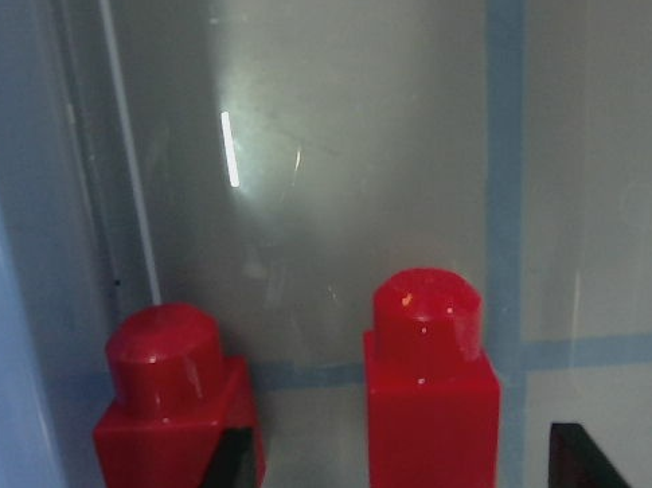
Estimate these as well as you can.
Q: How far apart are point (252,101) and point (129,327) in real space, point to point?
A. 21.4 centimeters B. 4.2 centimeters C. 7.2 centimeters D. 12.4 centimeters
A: C. 7.2 centimeters
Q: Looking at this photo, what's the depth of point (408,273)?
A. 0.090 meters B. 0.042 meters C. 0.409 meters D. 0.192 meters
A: D. 0.192 meters
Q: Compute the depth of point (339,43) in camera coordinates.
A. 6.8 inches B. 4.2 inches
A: A. 6.8 inches
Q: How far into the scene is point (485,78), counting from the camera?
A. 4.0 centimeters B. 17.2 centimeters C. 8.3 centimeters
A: B. 17.2 centimeters
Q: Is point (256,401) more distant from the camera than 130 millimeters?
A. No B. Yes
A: B. Yes
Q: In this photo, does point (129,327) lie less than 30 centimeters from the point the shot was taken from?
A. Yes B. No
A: A. Yes
